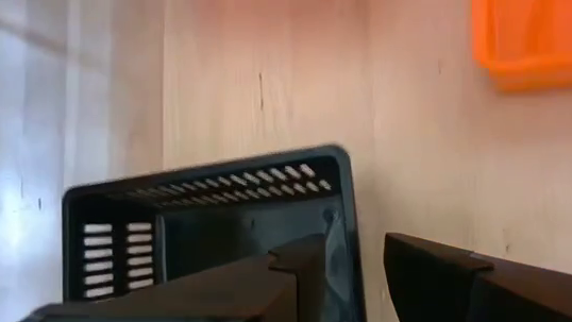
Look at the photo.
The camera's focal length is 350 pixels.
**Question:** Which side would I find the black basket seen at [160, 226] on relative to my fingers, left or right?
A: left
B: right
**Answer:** A

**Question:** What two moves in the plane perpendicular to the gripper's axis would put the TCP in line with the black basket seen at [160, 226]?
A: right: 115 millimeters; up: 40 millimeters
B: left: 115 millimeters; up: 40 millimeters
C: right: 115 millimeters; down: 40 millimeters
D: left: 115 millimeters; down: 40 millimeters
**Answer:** D

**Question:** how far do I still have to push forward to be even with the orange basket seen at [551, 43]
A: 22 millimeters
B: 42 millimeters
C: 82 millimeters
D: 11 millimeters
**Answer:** C

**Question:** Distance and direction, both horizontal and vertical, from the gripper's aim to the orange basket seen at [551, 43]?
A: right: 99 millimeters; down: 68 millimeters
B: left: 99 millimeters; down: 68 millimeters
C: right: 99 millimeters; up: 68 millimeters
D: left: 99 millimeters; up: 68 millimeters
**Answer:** C

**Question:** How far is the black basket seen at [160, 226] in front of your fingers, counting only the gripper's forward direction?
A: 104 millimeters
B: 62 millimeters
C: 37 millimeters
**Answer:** A

